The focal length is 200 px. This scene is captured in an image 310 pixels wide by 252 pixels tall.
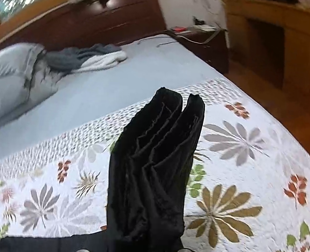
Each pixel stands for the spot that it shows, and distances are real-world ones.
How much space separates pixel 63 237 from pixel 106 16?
1806mm

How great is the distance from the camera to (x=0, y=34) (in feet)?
4.849

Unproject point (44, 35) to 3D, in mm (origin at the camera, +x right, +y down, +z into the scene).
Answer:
(-1000, -926, 1571)

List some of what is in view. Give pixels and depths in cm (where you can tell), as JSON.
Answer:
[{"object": "rumpled blanket", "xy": [87, 59], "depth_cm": 135.9}, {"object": "quilt", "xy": [230, 203], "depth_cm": 35.3}, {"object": "pants", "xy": [159, 171]}, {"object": "dark wooden headboard", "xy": [106, 18], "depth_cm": 162.7}]

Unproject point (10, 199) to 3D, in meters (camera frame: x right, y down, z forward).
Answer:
(-0.513, 0.242, 0.542)

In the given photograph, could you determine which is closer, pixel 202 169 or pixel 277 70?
pixel 202 169

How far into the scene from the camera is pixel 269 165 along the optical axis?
15.85 inches

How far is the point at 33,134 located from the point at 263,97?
5.361ft

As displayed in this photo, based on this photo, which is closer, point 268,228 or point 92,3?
point 268,228

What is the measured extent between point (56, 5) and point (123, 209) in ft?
6.925

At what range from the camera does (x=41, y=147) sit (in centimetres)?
74.2

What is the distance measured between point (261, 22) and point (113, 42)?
4.727 ft

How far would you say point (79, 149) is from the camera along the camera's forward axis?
2.163 feet

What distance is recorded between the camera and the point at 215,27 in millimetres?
1720

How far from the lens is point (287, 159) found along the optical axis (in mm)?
402

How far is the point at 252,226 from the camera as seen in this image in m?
0.302

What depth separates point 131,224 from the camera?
0.260 ft

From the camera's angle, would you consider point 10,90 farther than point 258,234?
Yes
